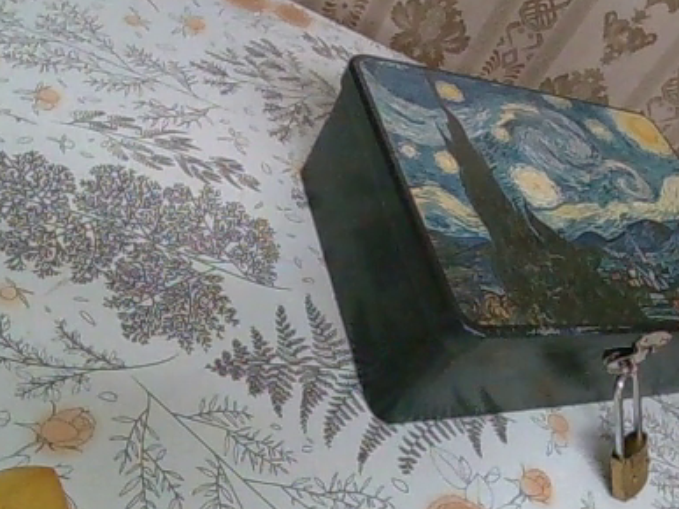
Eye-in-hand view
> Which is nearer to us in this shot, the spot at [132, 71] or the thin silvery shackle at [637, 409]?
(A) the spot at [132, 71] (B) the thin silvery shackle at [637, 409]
(B) the thin silvery shackle at [637, 409]
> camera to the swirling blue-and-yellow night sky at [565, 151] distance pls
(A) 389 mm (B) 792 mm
(A) 389 mm
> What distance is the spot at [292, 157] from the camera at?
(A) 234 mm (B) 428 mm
(B) 428 mm
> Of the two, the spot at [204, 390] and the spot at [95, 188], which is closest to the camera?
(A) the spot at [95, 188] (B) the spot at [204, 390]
(B) the spot at [204, 390]
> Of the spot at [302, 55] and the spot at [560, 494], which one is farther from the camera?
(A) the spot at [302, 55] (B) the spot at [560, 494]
(A) the spot at [302, 55]
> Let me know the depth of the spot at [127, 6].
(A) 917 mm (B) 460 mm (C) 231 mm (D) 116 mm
(B) 460 mm
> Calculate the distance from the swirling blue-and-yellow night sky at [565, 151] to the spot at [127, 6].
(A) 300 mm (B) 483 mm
(A) 300 mm
